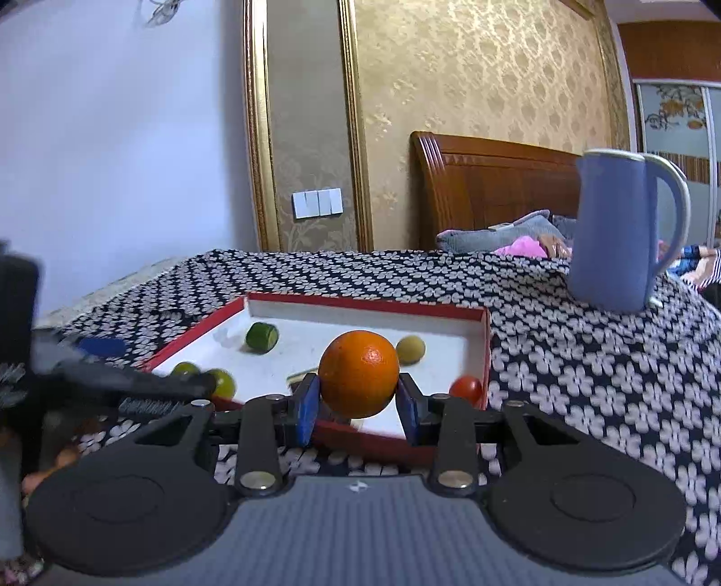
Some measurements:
In three-dimensional space, how far apart are the purple kettle @ (624,230) and the yellow ball fruit @ (410,350)?
Somewhere around 35.3cm.
Check if the point at (460,91) is closer to camera than the purple kettle @ (624,230). (Y/N)
N.
Camera distance of the red-rimmed white tray @ (485,352)?
It's 27.7cm away.
At what distance from the camera does the point at (98,343) appear?
The camera is 21.9cm from the point at (98,343).
How far does the point at (481,242) lie from the point of view of this shot?
Around 118.5cm.
Could you estimate how far the yellow ball fruit @ (410,350) is from the camera?
That's 31.3cm.
what is distance between the red-rimmed white tray @ (485,352) and the point at (481,242)
I'd say 100.7cm.
